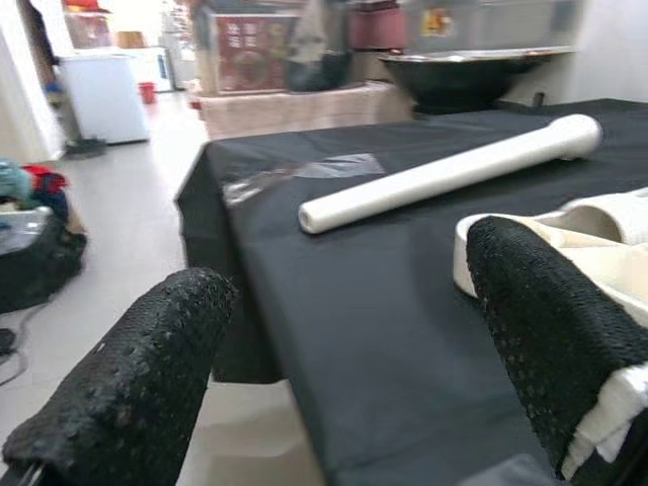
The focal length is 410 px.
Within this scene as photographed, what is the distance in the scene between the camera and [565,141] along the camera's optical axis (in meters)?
0.480

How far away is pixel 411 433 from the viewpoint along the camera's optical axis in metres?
0.173

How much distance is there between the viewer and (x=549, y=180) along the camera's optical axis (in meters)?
0.442

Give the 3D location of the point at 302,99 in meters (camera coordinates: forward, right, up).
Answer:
(1.153, -0.071, 0.395)

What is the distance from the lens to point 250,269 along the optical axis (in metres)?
0.313

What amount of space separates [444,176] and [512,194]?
7.4 centimetres

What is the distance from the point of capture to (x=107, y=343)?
6.7cm

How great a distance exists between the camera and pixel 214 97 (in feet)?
3.633

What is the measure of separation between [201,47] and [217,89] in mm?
112

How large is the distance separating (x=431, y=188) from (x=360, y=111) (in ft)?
2.923

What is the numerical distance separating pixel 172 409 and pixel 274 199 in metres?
0.339

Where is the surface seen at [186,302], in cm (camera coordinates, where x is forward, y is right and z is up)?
(8.1, -2.8, -1.2)

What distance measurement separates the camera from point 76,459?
53mm

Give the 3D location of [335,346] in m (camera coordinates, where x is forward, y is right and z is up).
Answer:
(0.223, 0.004, -0.057)

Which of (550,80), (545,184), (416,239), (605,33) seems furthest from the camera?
(550,80)

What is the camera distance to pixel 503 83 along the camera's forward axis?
952 millimetres

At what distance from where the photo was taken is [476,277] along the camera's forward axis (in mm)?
98

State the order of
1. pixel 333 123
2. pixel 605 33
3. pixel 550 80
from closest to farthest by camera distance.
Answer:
pixel 605 33, pixel 550 80, pixel 333 123

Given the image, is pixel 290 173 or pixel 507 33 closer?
pixel 290 173

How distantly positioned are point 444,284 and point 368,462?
141mm

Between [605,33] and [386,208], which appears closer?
[386,208]

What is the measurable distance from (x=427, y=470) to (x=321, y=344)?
0.085 m

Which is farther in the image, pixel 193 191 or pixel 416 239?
pixel 193 191
